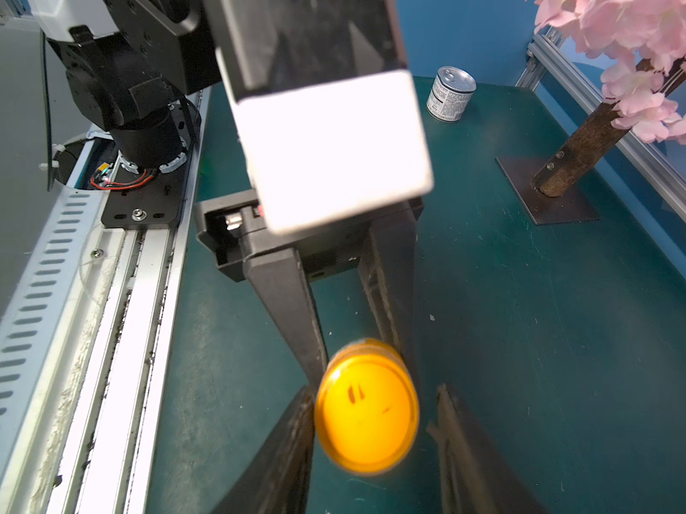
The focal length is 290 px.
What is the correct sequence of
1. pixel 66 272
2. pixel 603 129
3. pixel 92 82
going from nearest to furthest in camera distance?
pixel 92 82 → pixel 66 272 → pixel 603 129

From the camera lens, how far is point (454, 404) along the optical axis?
0.082 metres

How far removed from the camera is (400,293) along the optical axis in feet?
0.430

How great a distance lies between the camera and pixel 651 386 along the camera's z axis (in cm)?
32.4

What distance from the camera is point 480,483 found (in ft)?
0.200

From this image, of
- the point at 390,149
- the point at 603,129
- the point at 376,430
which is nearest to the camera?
the point at 390,149

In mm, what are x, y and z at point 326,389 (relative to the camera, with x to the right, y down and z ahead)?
(-4, 38, 93)

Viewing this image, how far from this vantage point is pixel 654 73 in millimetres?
199

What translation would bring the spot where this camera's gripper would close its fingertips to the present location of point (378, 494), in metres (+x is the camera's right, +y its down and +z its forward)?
(0.021, 0.138, 0.150)

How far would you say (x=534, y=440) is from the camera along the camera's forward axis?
280 mm

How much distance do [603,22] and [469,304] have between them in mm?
268

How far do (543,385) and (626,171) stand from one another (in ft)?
1.522

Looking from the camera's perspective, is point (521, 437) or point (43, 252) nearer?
point (521, 437)

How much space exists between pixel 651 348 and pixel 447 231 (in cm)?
30.3

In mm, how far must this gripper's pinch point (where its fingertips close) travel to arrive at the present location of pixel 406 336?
38

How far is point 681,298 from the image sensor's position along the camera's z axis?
40.1cm

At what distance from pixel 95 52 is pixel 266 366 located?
29.1 centimetres

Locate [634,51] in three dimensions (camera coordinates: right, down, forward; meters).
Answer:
(0.242, -0.158, 0.207)

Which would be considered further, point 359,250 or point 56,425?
point 56,425

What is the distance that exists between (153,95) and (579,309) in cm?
55.7

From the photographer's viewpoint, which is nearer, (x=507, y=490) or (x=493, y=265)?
(x=507, y=490)

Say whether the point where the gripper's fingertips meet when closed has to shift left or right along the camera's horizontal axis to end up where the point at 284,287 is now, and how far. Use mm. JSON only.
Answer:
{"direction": "left", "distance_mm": 34}

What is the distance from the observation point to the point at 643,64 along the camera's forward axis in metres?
0.207

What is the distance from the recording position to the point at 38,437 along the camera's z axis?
0.246m

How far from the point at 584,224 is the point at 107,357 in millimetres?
652

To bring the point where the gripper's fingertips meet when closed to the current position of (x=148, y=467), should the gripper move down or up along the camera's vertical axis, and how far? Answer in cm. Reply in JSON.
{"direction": "down", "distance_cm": 10.3}

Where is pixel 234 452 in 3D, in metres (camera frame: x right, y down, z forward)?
(-0.086, 0.147, 0.252)
